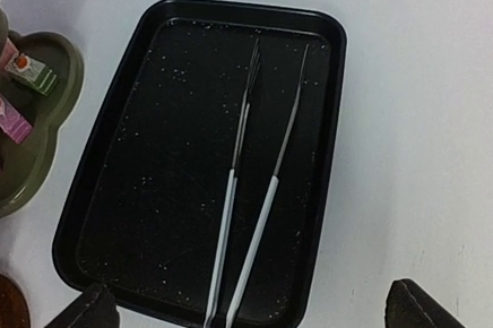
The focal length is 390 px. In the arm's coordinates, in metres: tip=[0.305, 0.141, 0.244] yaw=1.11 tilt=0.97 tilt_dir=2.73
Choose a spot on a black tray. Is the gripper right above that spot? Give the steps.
Black tray: pixel (138, 230)
Where the gripper would land: (276, 307)
Error right in the picture ≈ -0.129 m
Error up in the picture ≈ 0.072 m
Picture right, in the arm's axes = (cos(yaw), sin(yaw)) = (cos(1.11), sin(1.11)) = (0.445, 0.896)
Picture up, in the arm's axes = (-sin(yaw), cos(yaw)) = (-0.896, 0.445)
Move = error right × picture right + error up × picture up = -0.129 × (0.445, 0.896) + 0.072 × (-0.896, 0.445) = (-0.122, -0.084) m
Goal = tip + move = (0.305, 0.141) + (-0.122, -0.084) = (0.183, 0.057) m
Length of the move = √((-0.122)² + (-0.084)²) = 0.148 m
Lined up (within 0.02 m)? 0.148 ≥ 0.02, so no
